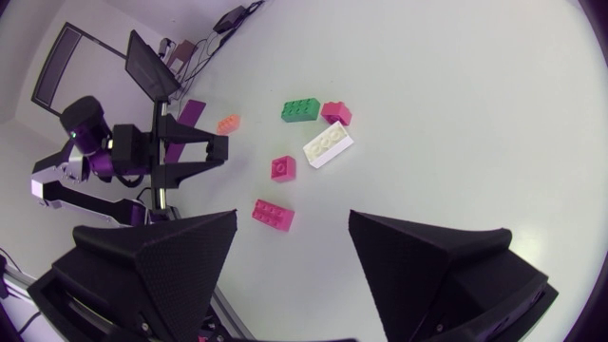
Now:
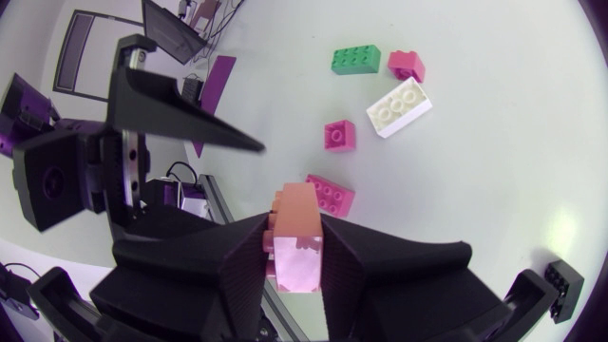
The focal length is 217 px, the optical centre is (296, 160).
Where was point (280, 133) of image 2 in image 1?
[238, 169]
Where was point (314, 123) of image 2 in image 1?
[265, 160]
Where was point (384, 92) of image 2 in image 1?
[317, 134]
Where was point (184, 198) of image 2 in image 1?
[151, 221]
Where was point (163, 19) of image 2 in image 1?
[145, 55]
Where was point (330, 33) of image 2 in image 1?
[284, 88]
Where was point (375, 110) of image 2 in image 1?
[310, 147]
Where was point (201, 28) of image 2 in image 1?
[176, 69]
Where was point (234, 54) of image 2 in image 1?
[204, 100]
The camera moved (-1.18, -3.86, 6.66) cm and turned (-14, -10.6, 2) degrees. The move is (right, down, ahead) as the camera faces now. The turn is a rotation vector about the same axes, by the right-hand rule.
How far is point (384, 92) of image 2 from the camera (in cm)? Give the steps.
Same point in image 1: (317, 134)
Lens distortion: too large to triangulate
Depth ≈ 22.6 cm
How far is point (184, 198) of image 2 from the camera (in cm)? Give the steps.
Same point in image 1: (151, 221)
Lens distortion: too large to triangulate
Depth ≈ 42.7 cm
